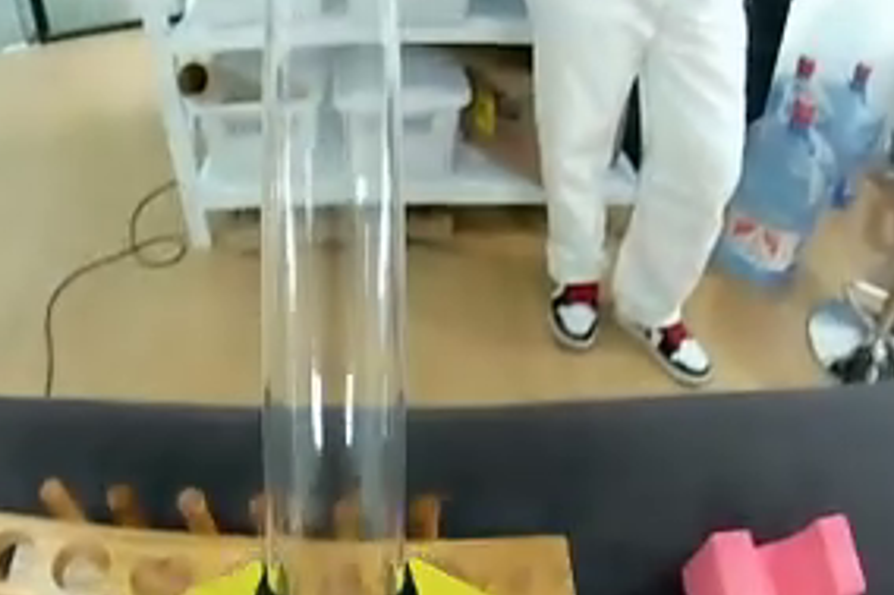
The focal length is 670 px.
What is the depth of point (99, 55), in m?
2.778
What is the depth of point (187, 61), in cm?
132.3
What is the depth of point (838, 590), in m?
0.222
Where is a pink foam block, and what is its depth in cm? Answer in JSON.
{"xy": [750, 587], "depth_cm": 23.2}
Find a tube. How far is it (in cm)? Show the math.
Position in the image: (328, 36)
Endpoints: (265, 373), (404, 373)
Size in pixels = 404 - 265 = 139 px
Real size ≈ 2.0 cm
Distance = focal length · real size / size in pixels = 670 · 2.0 / 139 = 9.6 cm
